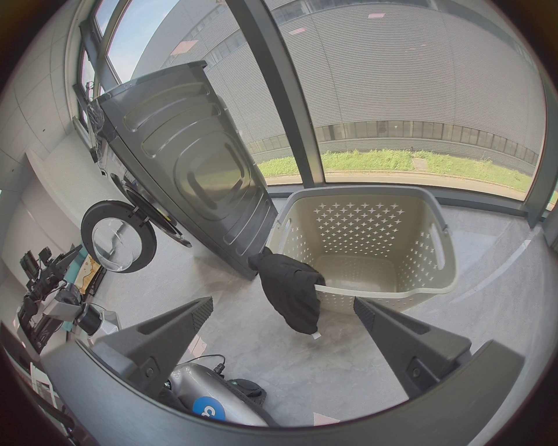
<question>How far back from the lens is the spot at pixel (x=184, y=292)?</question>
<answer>About 780mm.</answer>
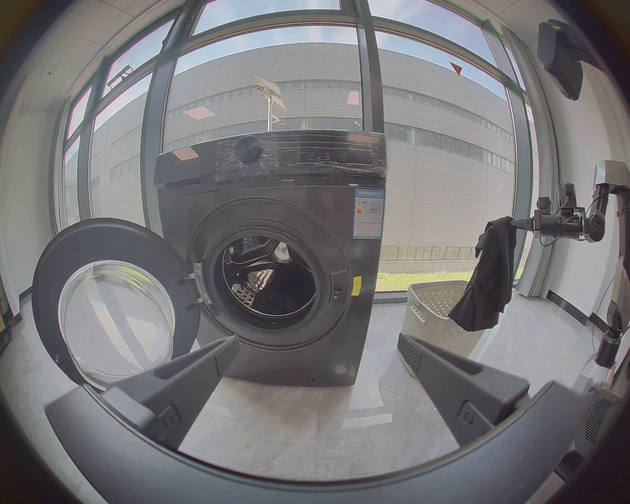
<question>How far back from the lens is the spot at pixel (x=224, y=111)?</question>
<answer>About 805mm.</answer>
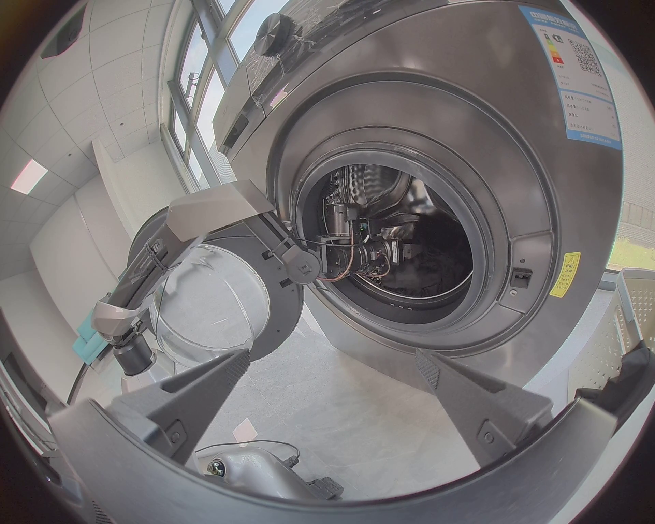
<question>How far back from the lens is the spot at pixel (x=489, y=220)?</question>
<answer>About 127mm.</answer>
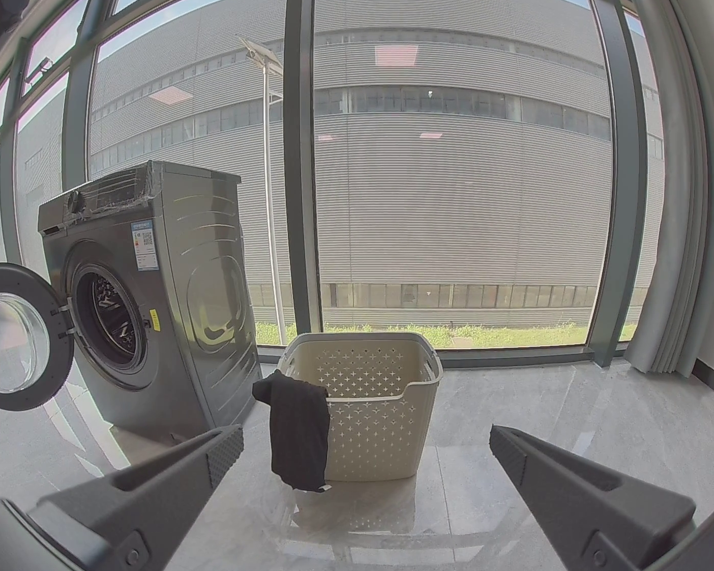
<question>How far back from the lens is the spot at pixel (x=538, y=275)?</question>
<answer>About 1047mm.</answer>
